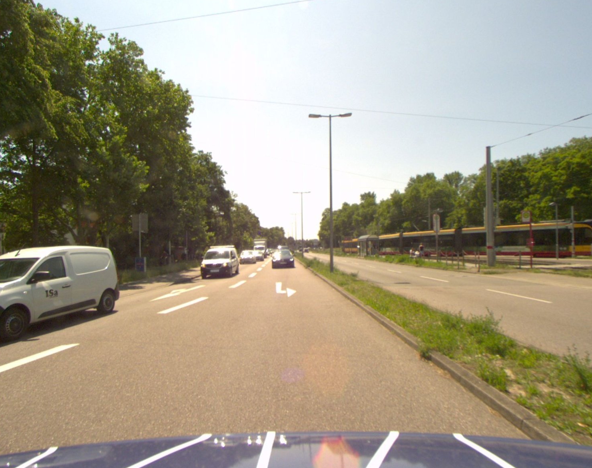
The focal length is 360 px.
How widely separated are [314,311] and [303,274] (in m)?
12.5

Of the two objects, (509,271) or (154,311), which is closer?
(154,311)

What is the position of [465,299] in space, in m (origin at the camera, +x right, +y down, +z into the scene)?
(5.10, 2.01, 11.44)

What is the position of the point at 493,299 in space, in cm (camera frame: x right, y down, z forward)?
(590, 199, 1135)

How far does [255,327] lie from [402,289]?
818 cm

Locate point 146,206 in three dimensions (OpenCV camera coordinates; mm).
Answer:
(-12579, -2236, 29588)

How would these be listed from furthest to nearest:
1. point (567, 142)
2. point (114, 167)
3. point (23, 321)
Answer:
point (567, 142) → point (114, 167) → point (23, 321)

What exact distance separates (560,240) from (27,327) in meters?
40.9

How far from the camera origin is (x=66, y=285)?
7675 mm

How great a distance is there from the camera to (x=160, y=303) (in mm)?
11735

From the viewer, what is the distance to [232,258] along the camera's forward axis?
852 inches

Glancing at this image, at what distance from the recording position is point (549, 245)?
35.4 metres

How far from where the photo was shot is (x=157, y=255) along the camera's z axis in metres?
37.8

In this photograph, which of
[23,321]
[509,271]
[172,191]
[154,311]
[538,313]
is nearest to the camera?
[23,321]

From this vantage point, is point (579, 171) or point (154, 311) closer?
point (154, 311)

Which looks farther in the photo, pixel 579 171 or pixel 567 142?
pixel 567 142

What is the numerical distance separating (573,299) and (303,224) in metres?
36.7

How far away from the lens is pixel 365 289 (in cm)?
1320

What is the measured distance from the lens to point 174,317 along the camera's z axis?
29.4ft

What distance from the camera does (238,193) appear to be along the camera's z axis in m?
79.5

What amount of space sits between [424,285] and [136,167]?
15035 millimetres

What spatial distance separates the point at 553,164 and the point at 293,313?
210 feet

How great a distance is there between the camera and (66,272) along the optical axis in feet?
25.7
